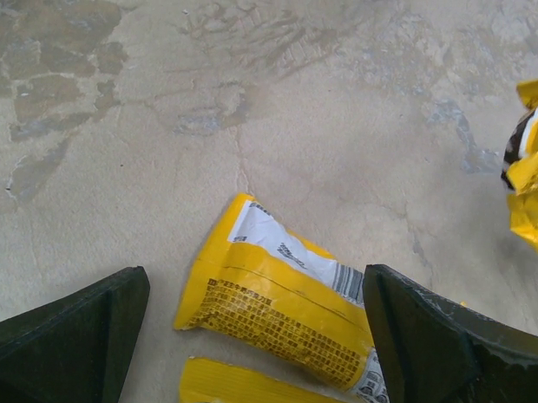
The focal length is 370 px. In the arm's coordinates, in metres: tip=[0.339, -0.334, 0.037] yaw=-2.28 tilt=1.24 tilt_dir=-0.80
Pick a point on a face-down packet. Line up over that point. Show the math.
Face-down packet: at (284, 303)
Where the gripper would land: (255, 274)
Gap right in the picture ~ 0.011 m
Gap up in the picture ~ -0.011 m
Picture right, in the arm's axes = (cos(yaw), sin(yaw)) = (cos(-2.28), sin(-2.28)) = (-0.651, -0.759)
Picture up, in the arm's axes = (-sin(yaw), cos(yaw)) = (0.759, -0.651)
Move = gap right * picture right + gap up * picture up = 0.011 * (-0.651, -0.759) + (-0.011) * (0.759, -0.651) = (-0.016, -0.001) m
New position = tip + move = (0.339, -0.334) + (-0.016, -0.001) = (0.323, -0.335) m
Distance to move = sqrt((-0.016)**2 + (-0.001)**2) = 0.016 m
Lined up before the move (within 0.02 m)? 0.016 < 0.02, so yes
